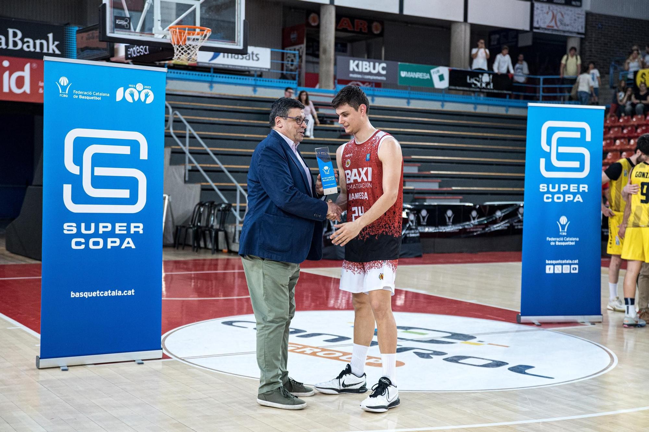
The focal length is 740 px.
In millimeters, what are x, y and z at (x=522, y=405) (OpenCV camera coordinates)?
(1149, 1098, 4258)

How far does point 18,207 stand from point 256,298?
690 inches

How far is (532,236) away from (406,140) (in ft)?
40.2

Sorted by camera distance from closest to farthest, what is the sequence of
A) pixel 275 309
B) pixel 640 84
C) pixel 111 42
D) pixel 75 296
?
pixel 275 309
pixel 75 296
pixel 111 42
pixel 640 84

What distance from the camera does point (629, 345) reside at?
6086mm

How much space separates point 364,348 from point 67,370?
200 cm

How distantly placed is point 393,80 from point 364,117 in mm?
15734

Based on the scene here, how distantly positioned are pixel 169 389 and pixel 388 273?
1.51m

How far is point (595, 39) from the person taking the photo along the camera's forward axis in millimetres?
23656

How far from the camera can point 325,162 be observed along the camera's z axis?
13.5 ft

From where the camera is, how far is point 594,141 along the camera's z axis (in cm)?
698

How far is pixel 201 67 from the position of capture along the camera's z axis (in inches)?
745

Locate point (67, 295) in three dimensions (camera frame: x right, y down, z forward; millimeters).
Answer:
(-1716, 532, 4898)

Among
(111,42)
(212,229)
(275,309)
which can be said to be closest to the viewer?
(275,309)

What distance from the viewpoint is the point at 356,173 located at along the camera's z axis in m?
4.34

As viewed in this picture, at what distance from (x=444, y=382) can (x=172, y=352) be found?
6.71 feet

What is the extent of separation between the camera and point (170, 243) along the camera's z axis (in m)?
14.1

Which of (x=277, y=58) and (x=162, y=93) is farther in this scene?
(x=277, y=58)

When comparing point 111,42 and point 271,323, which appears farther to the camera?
point 111,42

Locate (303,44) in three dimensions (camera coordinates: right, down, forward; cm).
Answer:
(-64, -527, 2261)

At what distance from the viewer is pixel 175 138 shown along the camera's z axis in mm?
14430

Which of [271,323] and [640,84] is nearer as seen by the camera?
[271,323]

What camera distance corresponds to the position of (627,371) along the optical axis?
519 centimetres
